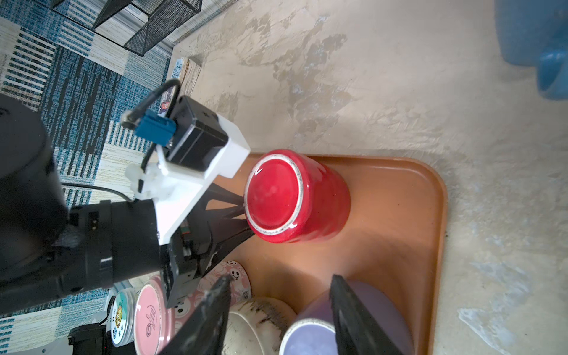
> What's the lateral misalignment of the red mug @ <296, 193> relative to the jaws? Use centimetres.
1.5 centimetres right to line up with the red mug @ <296, 193>.
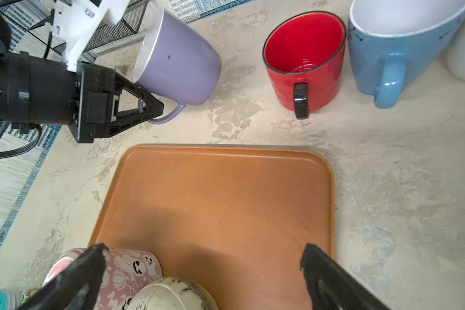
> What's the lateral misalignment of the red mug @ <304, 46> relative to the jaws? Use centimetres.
14.2 centimetres right to line up with the red mug @ <304, 46>.
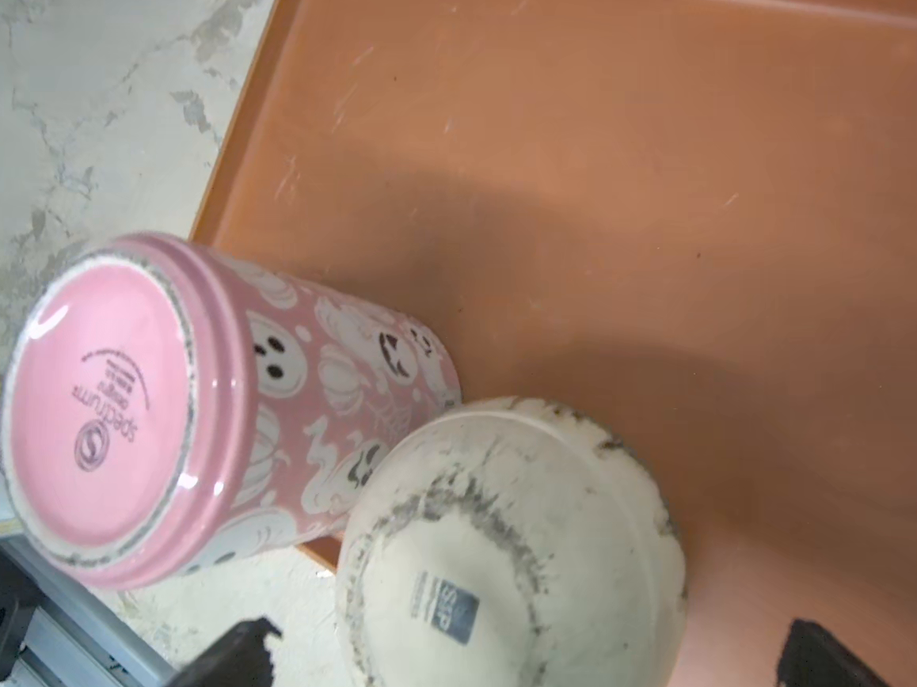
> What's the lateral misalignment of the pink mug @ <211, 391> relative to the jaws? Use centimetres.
7.0 centimetres left to line up with the pink mug @ <211, 391>.
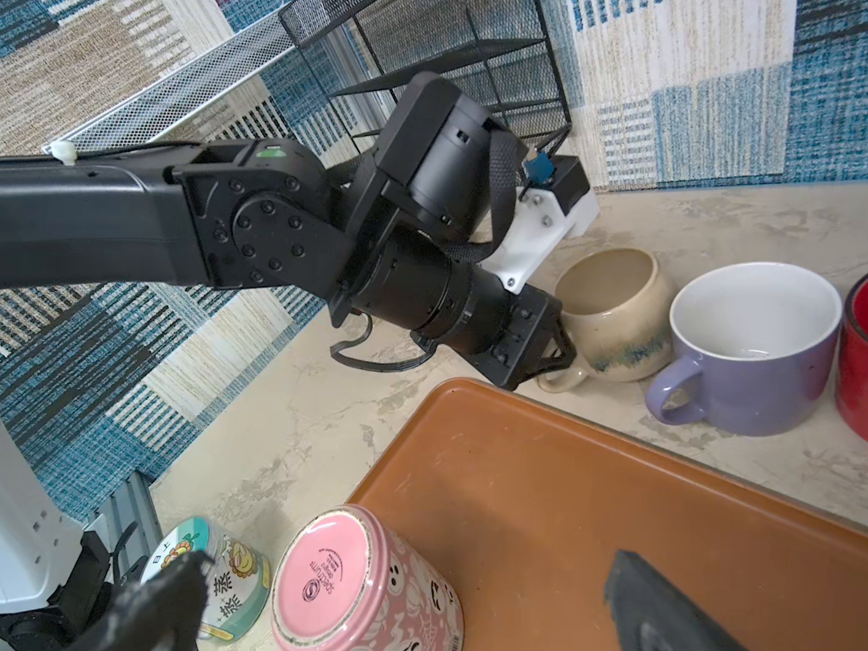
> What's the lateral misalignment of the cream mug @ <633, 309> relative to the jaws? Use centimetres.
17.2 centimetres right to line up with the cream mug @ <633, 309>.
